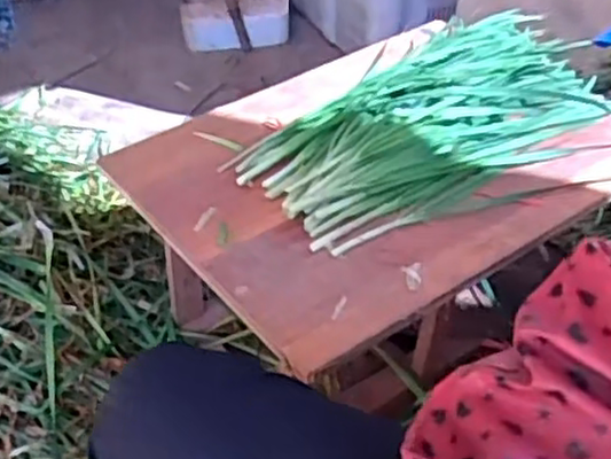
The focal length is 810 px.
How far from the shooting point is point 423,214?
814 millimetres

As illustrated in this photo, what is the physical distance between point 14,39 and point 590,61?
3.547ft

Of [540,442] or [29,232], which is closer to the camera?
[540,442]

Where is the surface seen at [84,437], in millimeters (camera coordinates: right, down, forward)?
(-248, 234, 889)

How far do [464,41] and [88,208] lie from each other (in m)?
0.545

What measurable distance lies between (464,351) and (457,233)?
0.831ft

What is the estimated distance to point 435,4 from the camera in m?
1.388

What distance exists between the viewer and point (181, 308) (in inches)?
39.47

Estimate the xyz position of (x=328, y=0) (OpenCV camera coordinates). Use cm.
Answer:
(4.1, -41.9, 148.3)

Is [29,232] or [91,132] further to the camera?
[91,132]

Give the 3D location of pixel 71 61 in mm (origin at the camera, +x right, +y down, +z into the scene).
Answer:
(-455, -328, 1527)

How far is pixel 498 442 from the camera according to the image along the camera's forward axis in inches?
13.22

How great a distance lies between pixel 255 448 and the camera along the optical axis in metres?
0.442

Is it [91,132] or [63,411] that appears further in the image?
[91,132]

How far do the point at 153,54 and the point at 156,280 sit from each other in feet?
2.134

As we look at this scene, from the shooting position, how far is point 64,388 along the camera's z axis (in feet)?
2.924

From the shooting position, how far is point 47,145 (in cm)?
123.2

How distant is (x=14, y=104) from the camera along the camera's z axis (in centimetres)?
139.1

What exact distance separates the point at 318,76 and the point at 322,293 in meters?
0.335

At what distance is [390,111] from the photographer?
0.875m

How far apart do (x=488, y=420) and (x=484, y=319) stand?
2.302 feet

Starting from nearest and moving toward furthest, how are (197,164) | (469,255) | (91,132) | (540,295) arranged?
(540,295)
(469,255)
(197,164)
(91,132)

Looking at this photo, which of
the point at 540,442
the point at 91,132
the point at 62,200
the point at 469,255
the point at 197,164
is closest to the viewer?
the point at 540,442
